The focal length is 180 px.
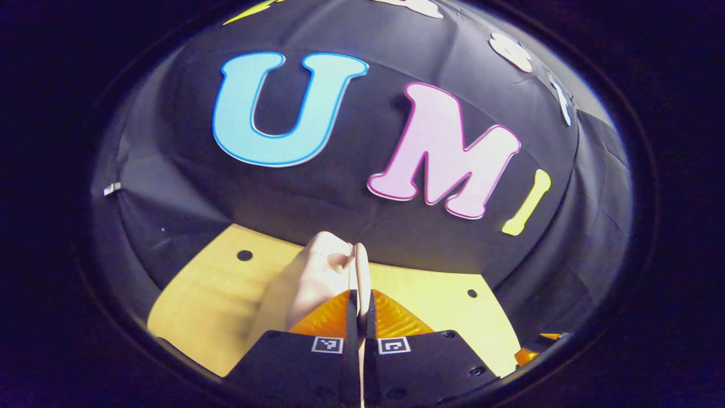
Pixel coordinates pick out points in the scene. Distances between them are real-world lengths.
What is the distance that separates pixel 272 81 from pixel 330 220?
399 millimetres

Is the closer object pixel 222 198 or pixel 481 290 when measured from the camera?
pixel 222 198

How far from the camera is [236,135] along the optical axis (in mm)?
300

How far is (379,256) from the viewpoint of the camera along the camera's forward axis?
532 millimetres

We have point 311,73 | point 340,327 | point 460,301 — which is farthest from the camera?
point 460,301

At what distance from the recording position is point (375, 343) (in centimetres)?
6.1

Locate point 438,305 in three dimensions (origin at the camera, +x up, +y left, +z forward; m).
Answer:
(-0.362, -0.253, 0.477)

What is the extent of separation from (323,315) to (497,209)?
1.801 ft

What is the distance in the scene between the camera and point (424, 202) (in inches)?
16.39

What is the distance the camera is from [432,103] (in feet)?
0.94

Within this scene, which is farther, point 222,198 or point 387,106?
point 222,198

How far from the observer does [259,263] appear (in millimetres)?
454

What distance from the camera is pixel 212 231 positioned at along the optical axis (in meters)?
0.49

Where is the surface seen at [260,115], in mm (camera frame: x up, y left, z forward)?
(217, 210, 288)

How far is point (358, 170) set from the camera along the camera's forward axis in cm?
37.3

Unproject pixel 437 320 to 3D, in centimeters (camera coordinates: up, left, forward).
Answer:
(-39.0, -23.3, 41.7)

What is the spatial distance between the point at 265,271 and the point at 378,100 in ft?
1.82

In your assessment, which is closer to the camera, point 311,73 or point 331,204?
point 311,73

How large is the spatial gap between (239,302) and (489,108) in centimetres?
80.2

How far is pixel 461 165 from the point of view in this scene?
35.7 cm

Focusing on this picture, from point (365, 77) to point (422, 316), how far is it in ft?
2.28

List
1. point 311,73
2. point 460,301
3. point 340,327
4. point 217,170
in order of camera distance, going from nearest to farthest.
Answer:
point 340,327 < point 311,73 < point 217,170 < point 460,301

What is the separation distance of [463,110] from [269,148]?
16.72 inches
